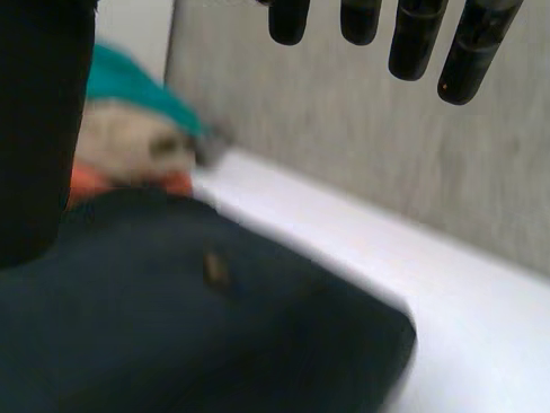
Q1. Less than 110 centimetres from the camera: is that where point (117,10) is?
A1. yes

Q2. is point (369,63) nearer to camera compared to point (229,84)
A2. yes

Q3. If you stretched a string from point (117,10) straight to point (401,151), how long would it be? Roughly is fine.
A3. ~55 centimetres

Q4. Looking at this photo, would you say point (400,251) is nearer to the camera than point (264,24)?
A4. yes

Q5. Give me the depth of point (511,236). Roughly is fine.
A5. ~57 centimetres

Q6. From where this photo was taken, how far away is point (401,151)? Roughly is fine.
A6. ~65 centimetres

Q7. Measure the straight-line distance from point (229,84) to point (264,24). Roughly is fine.
A7. ~13 centimetres

